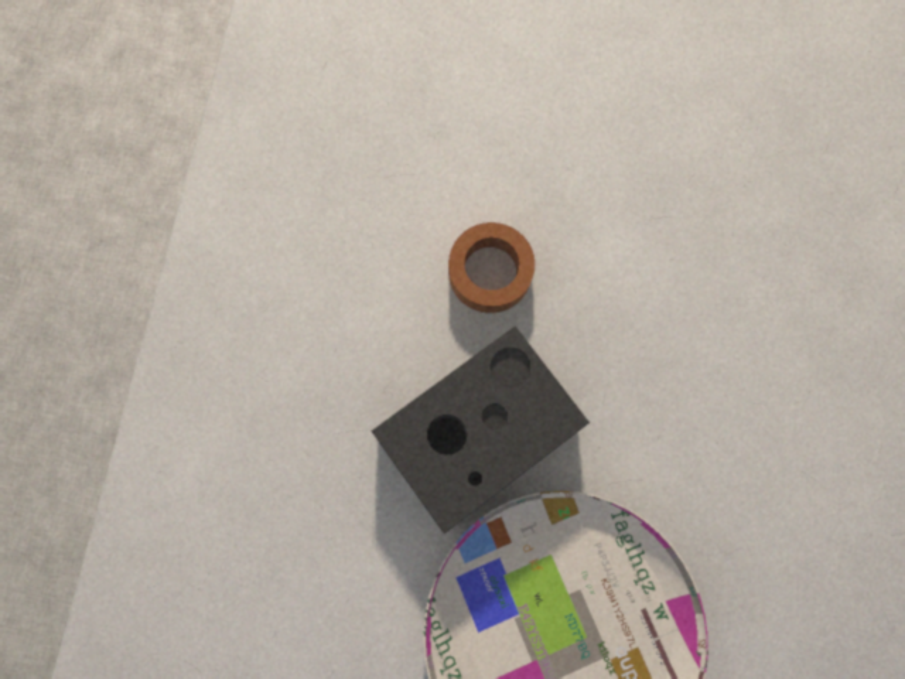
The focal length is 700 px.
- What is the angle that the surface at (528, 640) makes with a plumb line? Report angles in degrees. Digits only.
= 90
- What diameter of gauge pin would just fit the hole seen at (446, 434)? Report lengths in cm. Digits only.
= 2
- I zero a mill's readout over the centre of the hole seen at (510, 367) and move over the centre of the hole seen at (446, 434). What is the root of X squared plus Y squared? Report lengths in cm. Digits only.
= 5
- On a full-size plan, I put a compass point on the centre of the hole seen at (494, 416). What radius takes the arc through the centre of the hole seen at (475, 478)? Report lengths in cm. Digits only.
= 3
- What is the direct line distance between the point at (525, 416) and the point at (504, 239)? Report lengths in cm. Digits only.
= 11
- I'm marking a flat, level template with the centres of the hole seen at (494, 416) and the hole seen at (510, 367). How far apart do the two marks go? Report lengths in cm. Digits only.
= 3
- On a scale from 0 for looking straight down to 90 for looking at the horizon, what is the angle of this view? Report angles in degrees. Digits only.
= 11
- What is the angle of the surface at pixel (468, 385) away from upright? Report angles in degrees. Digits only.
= 90
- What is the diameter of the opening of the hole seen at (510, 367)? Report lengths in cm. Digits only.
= 2
